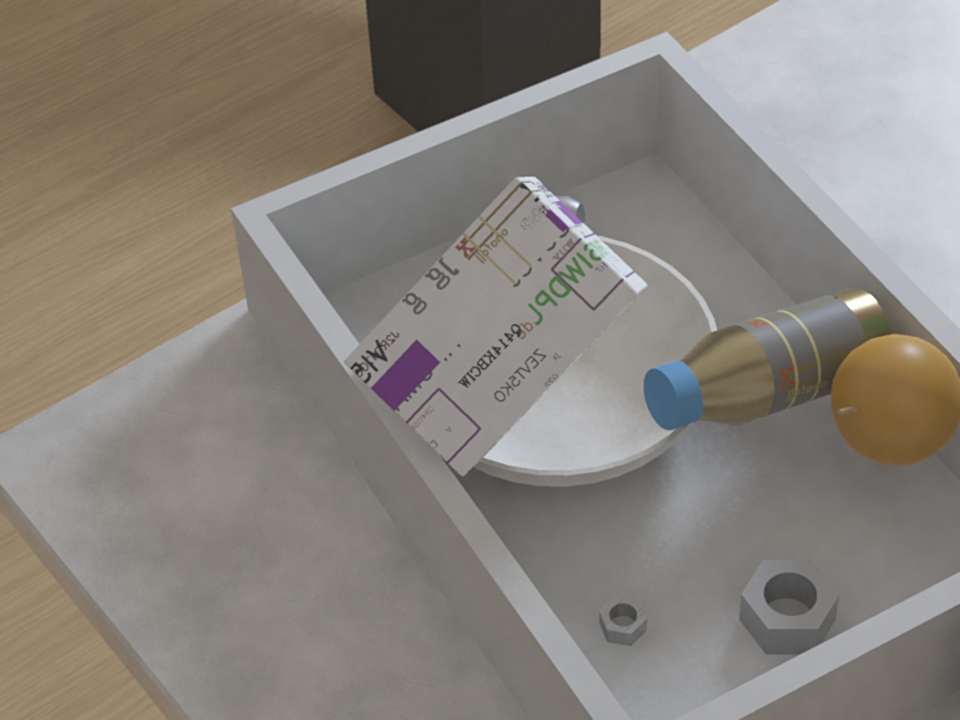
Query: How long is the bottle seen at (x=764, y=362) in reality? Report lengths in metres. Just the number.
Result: 0.124
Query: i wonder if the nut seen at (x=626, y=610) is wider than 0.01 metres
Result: Yes
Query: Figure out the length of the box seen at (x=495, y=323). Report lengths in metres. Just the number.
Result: 0.121
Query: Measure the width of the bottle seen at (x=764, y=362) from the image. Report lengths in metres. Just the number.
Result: 0.044
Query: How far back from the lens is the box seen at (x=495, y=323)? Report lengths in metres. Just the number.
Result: 0.974
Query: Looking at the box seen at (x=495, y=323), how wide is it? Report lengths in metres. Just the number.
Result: 0.075
